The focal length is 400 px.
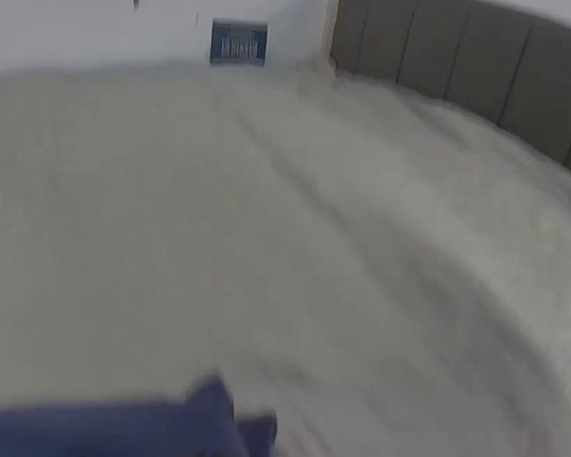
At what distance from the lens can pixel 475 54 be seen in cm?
73.1

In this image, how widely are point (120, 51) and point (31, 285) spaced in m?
0.932

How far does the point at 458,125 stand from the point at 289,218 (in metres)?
0.520

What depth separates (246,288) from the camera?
0.879 feet

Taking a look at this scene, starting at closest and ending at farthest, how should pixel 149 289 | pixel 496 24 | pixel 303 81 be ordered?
pixel 149 289 < pixel 496 24 < pixel 303 81

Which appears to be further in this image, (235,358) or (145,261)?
(145,261)

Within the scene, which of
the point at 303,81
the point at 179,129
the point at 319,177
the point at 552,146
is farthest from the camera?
the point at 303,81

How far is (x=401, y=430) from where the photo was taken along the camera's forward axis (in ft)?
0.647

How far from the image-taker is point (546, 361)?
26.7 centimetres

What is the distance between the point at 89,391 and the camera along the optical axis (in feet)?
0.573

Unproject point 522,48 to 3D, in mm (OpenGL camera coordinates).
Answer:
(461, 348, -638)

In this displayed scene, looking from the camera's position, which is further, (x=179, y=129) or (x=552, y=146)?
(x=552, y=146)

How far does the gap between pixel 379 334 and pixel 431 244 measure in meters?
0.145

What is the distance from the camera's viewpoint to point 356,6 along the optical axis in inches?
40.49

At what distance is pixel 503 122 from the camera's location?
0.696 m

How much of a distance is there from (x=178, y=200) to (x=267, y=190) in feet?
0.295

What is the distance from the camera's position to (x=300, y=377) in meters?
0.216

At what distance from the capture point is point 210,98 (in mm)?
637

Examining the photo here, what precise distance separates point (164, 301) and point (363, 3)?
1062 mm

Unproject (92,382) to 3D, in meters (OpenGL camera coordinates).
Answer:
(-0.100, -0.080, -0.179)

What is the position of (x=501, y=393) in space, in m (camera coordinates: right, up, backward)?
(0.152, -0.105, -0.232)

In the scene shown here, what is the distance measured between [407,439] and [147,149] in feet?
1.247

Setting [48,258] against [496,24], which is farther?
[496,24]
